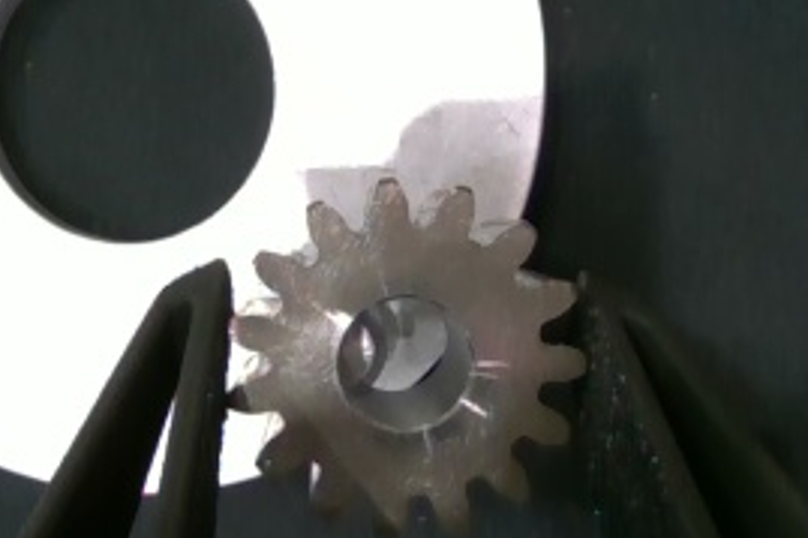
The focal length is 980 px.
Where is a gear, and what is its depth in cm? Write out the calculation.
Location: (407, 368)
Edges: (257, 362), (566, 348)
Apparent size = √((566 − 257)² + (362 − 348)²) = 309 px
Real size ≈ 3.6 cm
Depth = focal length × real size / apparent size = 980 × 3.6 / 309 = 11.4 cm
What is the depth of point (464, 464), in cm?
11.4
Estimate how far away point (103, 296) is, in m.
0.165
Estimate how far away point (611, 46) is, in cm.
16.0
